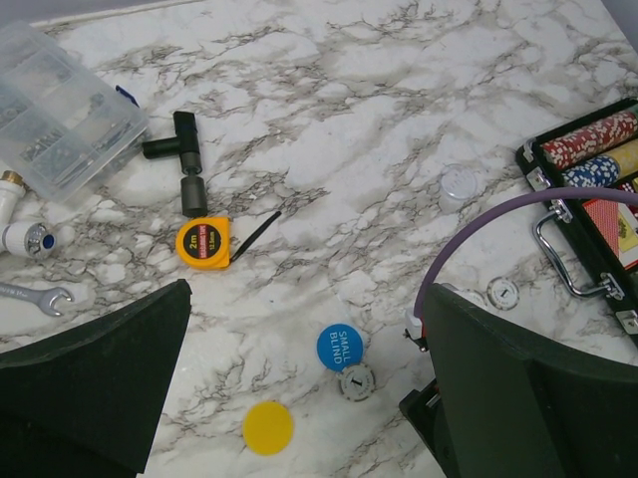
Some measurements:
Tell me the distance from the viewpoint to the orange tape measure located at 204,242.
41.8 centimeters from the camera.
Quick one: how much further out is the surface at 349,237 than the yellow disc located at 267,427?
Approximately 7.2 centimeters.
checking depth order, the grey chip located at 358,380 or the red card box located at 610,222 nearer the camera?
Pretty sure it's the grey chip.
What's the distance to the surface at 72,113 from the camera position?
Estimated at 42.6 centimeters.
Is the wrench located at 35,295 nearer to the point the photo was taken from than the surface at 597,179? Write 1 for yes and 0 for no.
1
